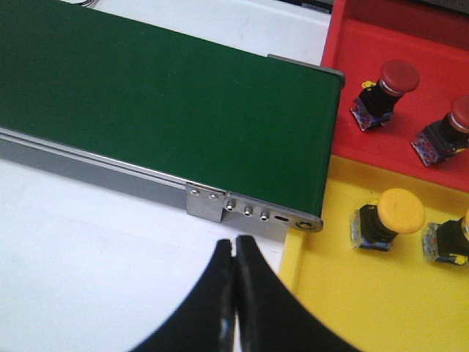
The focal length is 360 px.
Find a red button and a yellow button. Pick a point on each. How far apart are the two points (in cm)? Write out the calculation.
Red button: pixel (399, 75), depth: about 34.4 cm
Yellow button: pixel (401, 212), depth: about 28.4 cm
Gap across the image: about 12.5 cm
Depth gap = 34.4 - 28.4 = 6.0 cm
Distance = sqrt(gap across the image^2 + depth gap^2) = sqrt(12.5^2 + 6.0^2) = 13.9 cm
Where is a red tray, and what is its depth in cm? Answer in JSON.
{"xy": [371, 32], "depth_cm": 47.8}
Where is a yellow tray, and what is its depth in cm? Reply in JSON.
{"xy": [386, 301], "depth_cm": 32.3}
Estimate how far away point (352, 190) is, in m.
0.371
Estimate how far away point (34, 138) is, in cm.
29.2
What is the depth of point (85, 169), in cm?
35.8
